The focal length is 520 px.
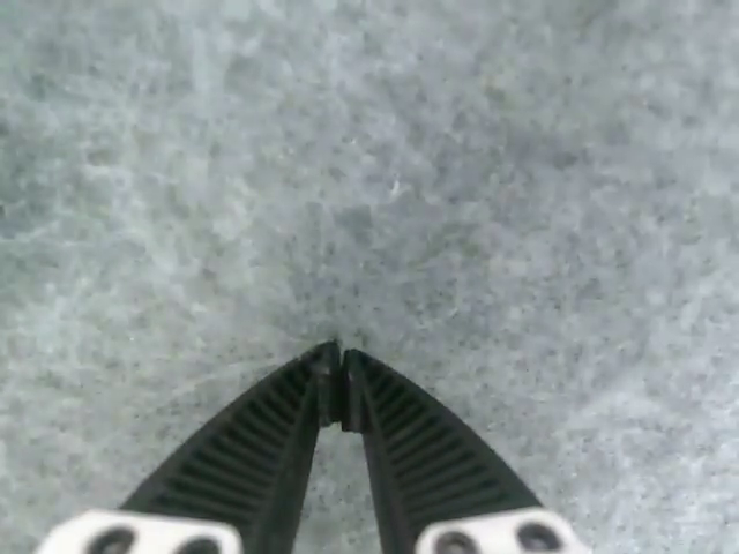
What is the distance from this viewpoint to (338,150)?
4.48 inches

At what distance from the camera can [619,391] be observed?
0.428 feet

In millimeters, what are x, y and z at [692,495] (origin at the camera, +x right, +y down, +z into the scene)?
(86, 59, 138)

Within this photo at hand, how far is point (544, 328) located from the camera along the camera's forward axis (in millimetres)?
125

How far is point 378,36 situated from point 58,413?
112 millimetres

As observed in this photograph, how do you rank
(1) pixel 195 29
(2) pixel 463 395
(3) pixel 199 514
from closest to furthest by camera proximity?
(3) pixel 199 514 < (1) pixel 195 29 < (2) pixel 463 395

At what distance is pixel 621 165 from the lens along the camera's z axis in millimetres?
118

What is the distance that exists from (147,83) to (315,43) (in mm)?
36

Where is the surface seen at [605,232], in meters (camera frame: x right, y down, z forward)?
(0.056, -0.009, 0.121)

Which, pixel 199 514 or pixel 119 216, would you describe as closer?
pixel 199 514

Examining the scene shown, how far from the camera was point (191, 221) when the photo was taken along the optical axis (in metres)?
0.116

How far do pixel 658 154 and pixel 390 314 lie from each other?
70 mm

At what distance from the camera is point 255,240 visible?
11.8cm

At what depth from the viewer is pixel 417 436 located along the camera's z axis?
0.312 ft

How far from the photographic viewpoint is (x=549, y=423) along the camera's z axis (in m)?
0.131

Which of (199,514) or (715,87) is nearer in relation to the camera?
(199,514)

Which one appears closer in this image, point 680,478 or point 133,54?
point 133,54

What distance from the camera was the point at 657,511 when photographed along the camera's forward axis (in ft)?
0.455

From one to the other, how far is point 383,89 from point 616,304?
0.074m

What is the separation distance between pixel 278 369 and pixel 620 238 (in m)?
0.083

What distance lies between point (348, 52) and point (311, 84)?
0.033ft

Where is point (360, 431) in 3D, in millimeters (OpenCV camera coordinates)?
(-1, 33, 109)

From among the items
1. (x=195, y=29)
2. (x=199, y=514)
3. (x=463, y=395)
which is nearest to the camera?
(x=199, y=514)
